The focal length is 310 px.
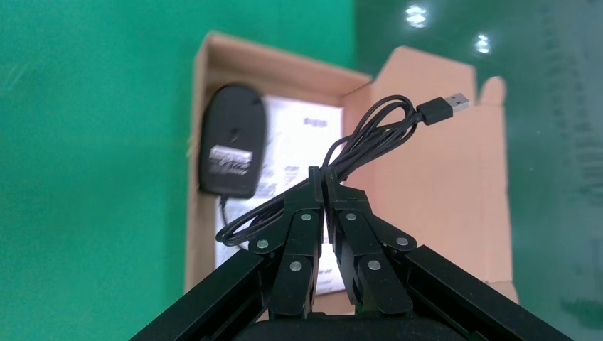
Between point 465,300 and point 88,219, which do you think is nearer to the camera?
point 465,300

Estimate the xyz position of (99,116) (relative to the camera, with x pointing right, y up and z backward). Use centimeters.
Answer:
(-16.7, 4.7, -25.2)

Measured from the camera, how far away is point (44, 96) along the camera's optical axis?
0.769 ft

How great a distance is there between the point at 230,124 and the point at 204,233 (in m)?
0.104

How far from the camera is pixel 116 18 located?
0.265 metres

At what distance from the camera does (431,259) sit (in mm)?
93

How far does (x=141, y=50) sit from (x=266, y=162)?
15.2cm

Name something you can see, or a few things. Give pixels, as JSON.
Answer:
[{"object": "USB plug", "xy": [448, 106]}]

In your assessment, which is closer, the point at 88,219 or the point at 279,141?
the point at 88,219

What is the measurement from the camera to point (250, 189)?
0.982 feet

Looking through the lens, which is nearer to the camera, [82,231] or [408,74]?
[82,231]

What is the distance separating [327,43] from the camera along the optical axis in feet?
1.258

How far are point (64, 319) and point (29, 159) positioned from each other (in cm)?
12.1

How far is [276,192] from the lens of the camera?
0.327m

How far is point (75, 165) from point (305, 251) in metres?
0.232

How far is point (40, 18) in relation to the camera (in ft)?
0.780

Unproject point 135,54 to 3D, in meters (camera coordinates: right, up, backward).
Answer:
(-0.148, 0.105, -0.270)

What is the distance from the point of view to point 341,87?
14.02 inches
